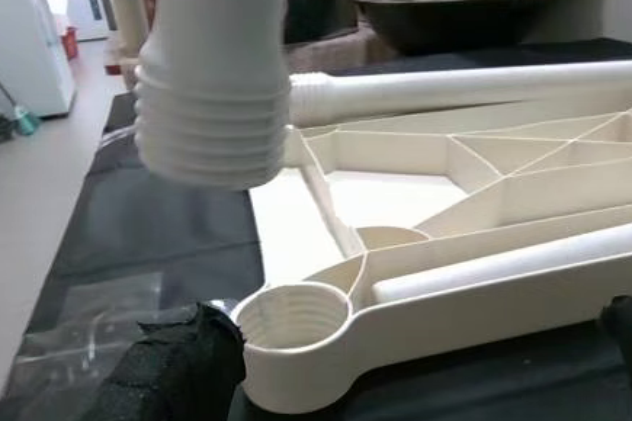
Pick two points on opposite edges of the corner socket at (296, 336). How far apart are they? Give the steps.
Actual span ~ 5.6 cm
Endpoints: (289, 287), (307, 410)
Span in pixels = sqrt((307 - 289)**2 + (410 - 287)**2) = 124 px
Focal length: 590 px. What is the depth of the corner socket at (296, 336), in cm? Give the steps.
Distance = focal length * actual span / span in pixels = 590 * 5.6 / 124 = 26.6 cm
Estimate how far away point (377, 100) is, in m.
0.53
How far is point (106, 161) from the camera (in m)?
0.57
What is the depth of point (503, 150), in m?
0.46
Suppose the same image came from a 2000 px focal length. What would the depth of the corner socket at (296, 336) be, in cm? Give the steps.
Distance = focal length * actual span / span in pixels = 2000 * 5.6 / 124 = 90.3 cm
